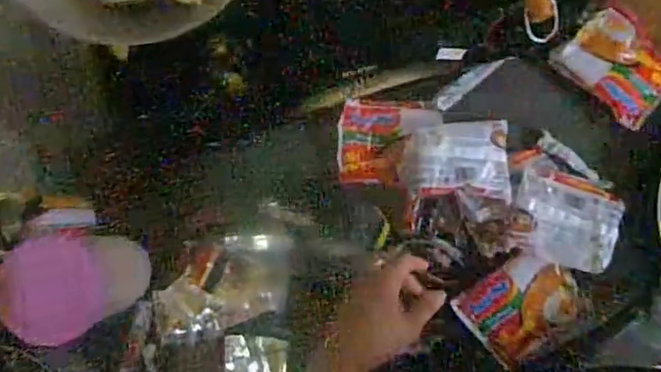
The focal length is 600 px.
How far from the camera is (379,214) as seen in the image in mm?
736

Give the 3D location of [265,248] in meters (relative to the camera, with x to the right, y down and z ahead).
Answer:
(-0.081, 0.078, 0.750)

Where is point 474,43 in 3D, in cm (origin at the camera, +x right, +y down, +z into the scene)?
(17.0, -16.8, 71.2)

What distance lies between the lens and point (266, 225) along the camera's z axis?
2.456 ft

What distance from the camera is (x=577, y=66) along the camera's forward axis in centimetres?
70.3

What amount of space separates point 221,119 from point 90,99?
0.151 m

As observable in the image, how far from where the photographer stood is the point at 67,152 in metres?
0.708

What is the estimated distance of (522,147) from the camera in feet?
2.357

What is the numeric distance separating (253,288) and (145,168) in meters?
0.198

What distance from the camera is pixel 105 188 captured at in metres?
0.728

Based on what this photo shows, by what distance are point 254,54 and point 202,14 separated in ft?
0.369

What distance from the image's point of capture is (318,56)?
27.76 inches

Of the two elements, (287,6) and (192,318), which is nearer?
(287,6)

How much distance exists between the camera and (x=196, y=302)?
0.759 m

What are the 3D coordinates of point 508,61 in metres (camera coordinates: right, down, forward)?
(0.211, -0.148, 0.718)

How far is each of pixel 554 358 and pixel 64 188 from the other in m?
0.601

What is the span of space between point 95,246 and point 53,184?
91 millimetres

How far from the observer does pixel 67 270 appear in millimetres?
735

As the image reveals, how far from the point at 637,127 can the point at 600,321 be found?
225mm
